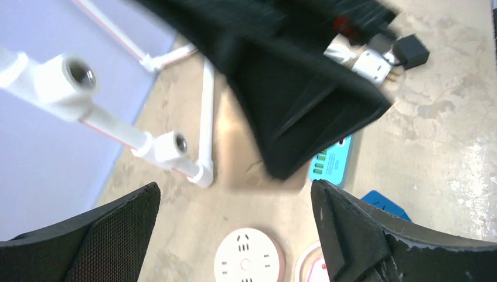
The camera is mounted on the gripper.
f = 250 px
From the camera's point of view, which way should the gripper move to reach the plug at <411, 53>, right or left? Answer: Right.
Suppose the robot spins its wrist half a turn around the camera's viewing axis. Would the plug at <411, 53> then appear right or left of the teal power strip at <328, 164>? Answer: Left.
